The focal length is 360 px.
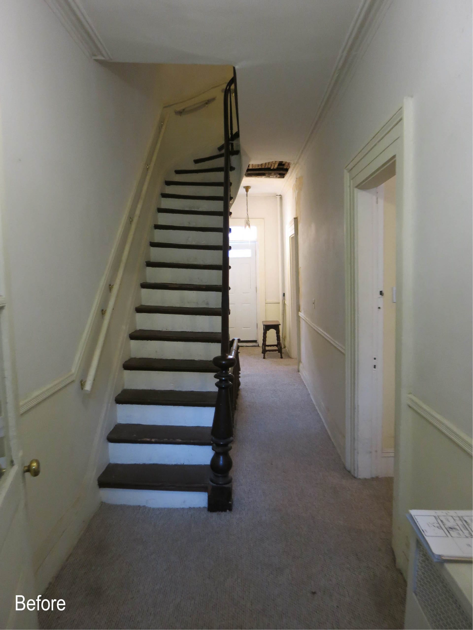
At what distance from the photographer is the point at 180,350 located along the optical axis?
2.78 m

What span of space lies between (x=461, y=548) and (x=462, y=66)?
1.29 m

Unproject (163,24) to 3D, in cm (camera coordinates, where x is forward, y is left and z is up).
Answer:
(185, 37, 149)

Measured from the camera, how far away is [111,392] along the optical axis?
235 centimetres

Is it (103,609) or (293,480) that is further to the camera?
(293,480)

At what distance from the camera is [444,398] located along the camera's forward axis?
4.03 feet

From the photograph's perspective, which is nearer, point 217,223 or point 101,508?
point 101,508

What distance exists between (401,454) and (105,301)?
1.82 m

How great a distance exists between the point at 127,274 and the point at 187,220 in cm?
132

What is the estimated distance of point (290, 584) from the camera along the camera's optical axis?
154 cm

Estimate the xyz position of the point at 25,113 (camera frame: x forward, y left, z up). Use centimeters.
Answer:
(144, 84, 80)

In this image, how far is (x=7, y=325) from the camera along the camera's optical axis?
1.01 metres

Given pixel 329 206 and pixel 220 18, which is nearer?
pixel 220 18

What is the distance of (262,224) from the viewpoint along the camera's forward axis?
260 inches

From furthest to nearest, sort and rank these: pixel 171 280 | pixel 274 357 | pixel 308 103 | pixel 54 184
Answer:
pixel 274 357 > pixel 171 280 > pixel 308 103 > pixel 54 184

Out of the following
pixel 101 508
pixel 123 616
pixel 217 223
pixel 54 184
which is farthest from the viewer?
pixel 217 223

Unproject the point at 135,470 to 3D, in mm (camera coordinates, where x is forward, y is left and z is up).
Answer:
(2197, 616, -946)

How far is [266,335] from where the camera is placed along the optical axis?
587 cm

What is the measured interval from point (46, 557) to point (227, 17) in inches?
104

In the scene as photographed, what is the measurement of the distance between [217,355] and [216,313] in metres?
0.34

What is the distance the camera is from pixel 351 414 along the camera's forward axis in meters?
2.36

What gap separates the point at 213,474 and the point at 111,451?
684 mm

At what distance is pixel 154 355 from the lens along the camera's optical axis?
9.18ft
